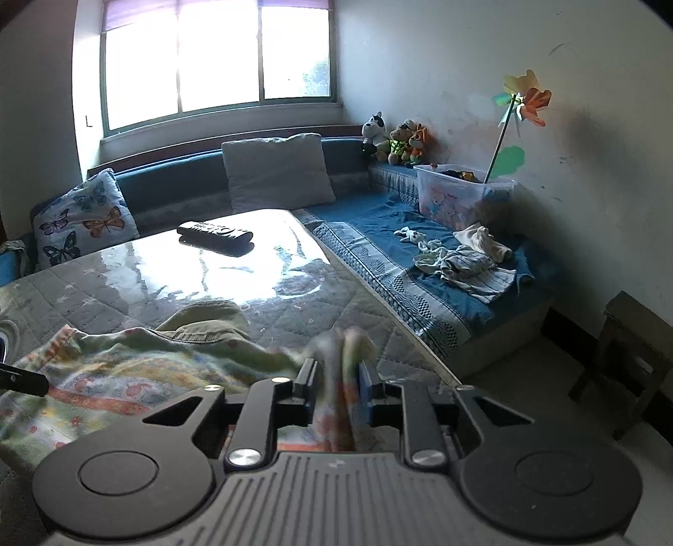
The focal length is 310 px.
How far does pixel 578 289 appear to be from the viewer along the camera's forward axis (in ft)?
3.252

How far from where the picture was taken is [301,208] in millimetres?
1713

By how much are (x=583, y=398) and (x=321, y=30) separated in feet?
10.668

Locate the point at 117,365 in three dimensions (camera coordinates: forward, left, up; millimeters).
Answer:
(200, 175, -60)

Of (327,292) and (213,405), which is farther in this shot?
(327,292)

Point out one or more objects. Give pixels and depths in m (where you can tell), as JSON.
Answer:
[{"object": "blue-covered bench", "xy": [378, 219], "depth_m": 1.439}, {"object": "clear plastic bin", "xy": [458, 195]}, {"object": "desk", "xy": [125, 286], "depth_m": 0.357}]

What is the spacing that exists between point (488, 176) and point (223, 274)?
110.0 cm

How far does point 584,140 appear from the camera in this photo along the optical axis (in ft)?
2.604

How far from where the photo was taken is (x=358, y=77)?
2.083 meters

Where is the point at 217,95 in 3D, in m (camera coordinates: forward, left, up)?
(2.112, 0.991, 1.634)

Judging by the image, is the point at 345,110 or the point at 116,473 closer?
the point at 116,473

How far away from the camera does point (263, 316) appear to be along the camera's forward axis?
0.973 ft

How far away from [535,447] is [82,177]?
228.0 centimetres

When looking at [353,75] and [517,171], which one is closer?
[517,171]

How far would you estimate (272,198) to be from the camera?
1.679 meters

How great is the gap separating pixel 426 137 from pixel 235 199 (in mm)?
1150

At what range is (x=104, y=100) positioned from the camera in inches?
65.47

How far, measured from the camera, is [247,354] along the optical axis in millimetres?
213
